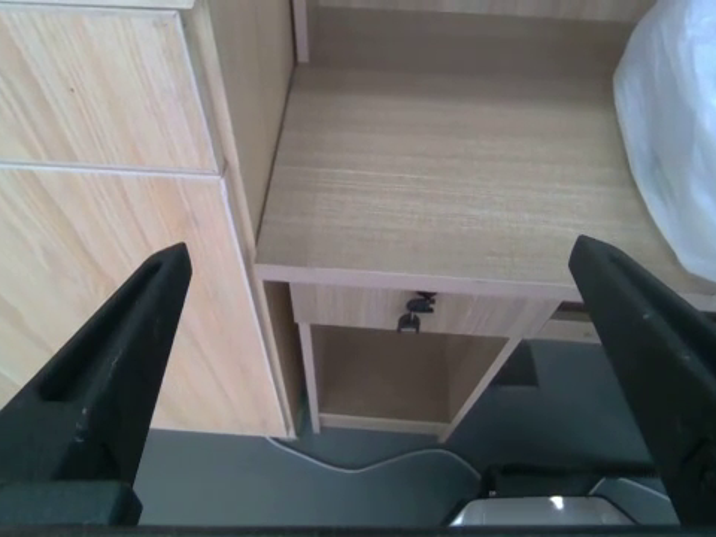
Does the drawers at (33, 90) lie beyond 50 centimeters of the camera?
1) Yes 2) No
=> 2
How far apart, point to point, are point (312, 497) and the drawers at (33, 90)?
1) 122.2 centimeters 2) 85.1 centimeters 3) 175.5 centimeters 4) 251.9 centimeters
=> 2
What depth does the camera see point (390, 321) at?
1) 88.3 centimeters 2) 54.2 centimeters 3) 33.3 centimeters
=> 2
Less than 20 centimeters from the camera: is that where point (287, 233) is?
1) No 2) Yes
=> 1
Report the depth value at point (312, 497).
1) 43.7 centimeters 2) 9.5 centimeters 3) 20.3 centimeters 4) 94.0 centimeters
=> 4
